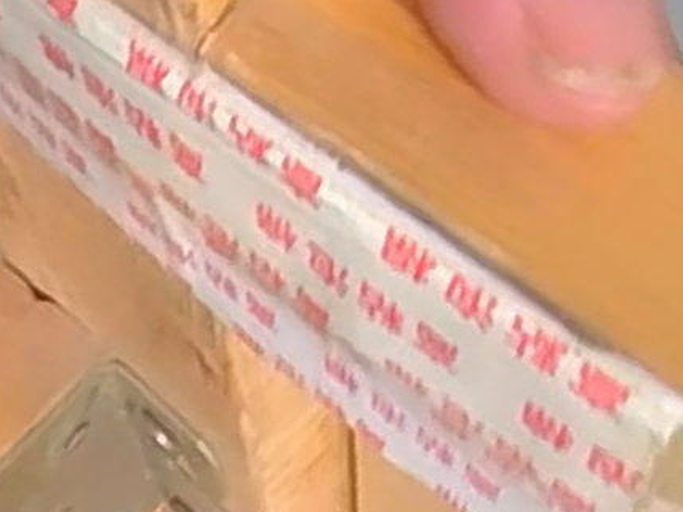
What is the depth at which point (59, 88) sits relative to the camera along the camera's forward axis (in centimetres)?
15.8

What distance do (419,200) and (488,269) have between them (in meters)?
0.010

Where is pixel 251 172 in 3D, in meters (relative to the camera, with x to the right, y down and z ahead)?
(-0.010, -0.009, 0.135)

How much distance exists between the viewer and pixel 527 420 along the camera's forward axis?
0.129 metres

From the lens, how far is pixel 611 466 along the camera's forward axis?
12.4cm

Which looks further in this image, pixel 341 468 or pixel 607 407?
pixel 341 468

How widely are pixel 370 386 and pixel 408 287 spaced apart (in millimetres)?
34

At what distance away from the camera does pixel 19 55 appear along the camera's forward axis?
16.1cm

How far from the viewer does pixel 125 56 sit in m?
0.139

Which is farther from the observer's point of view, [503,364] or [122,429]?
[122,429]

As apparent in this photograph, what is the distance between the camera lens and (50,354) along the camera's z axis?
27.1cm

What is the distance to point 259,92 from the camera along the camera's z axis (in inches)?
5.17

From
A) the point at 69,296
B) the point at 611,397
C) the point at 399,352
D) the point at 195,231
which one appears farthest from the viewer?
the point at 69,296

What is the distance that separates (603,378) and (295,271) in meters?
0.042

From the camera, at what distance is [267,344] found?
17.3cm

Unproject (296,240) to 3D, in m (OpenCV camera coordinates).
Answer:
(-0.005, -0.002, 0.138)

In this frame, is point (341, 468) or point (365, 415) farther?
point (341, 468)

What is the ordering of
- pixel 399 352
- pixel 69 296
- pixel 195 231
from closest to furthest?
1. pixel 399 352
2. pixel 195 231
3. pixel 69 296

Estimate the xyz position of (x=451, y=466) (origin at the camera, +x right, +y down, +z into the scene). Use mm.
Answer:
(14, 27, 157)

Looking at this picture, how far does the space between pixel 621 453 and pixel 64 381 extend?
0.170 metres

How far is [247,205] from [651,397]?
51 millimetres

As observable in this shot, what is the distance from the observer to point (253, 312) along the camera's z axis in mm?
169

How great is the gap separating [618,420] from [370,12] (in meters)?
0.051
